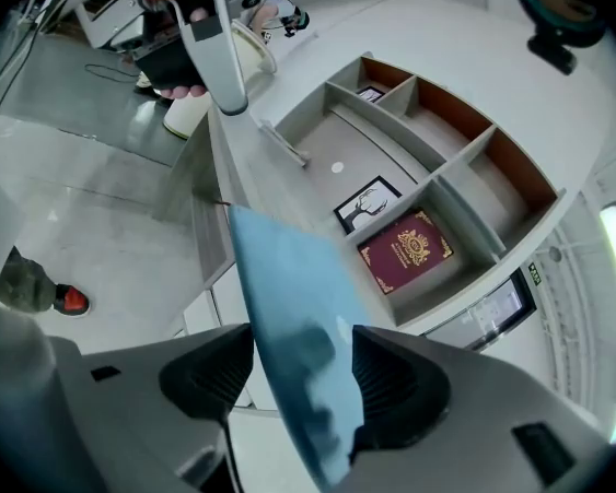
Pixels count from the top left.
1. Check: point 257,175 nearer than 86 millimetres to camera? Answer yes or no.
No.
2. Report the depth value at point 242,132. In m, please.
Looking through the camera, point 242,132 is about 0.289 metres away.
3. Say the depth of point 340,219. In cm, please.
The distance between the lens and point 340,219 is 55.0 centimetres.
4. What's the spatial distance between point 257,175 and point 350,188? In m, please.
Point 257,175 and point 350,188 are 0.440 metres apart.
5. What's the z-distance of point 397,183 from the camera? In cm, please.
The distance between the lens and point 397,183 is 49.1 centimetres.
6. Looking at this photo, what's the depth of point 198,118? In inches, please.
Seen from the camera, point 198,118 lies at a depth of 31.6 inches.
